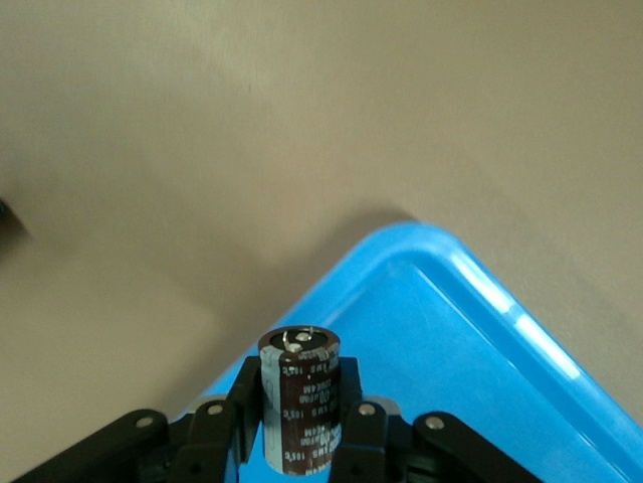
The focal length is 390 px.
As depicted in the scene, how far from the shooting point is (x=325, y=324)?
0.23m

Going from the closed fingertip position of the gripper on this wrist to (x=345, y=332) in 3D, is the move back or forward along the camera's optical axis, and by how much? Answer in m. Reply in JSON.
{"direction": "forward", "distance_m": 0.065}

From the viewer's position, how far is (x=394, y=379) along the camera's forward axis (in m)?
0.23

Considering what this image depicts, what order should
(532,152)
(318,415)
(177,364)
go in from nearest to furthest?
1. (318,415)
2. (532,152)
3. (177,364)

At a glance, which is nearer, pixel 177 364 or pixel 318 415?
pixel 318 415

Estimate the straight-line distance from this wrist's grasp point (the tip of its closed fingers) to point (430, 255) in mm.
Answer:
90

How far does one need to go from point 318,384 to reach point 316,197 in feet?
0.38

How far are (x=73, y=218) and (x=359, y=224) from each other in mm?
168

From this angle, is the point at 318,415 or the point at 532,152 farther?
the point at 532,152

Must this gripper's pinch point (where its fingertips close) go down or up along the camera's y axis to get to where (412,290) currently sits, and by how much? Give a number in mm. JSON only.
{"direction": "up", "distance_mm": 37}

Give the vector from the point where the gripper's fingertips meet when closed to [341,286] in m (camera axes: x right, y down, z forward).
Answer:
(0.019, -0.042, 0.031)

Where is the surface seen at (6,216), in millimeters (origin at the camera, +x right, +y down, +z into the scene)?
(-188, -17, 228)

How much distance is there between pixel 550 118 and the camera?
0.21 m

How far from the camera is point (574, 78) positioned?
210 millimetres

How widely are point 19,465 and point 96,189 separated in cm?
18.6

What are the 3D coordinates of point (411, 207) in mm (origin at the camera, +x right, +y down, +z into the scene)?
(49, -22, 221)

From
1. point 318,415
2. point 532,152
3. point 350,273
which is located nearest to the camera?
point 318,415

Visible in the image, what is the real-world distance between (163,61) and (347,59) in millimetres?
102

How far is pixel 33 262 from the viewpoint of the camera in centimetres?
23.2

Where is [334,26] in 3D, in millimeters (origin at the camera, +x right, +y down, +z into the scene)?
(5, -119, 210)

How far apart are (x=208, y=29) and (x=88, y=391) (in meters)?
0.23

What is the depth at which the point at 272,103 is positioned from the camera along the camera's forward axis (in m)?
0.22

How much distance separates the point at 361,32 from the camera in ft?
0.69

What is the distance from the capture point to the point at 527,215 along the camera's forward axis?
220mm

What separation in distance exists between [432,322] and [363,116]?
12.4 centimetres

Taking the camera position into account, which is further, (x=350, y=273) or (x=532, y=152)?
(x=532, y=152)

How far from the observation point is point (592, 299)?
0.738 feet
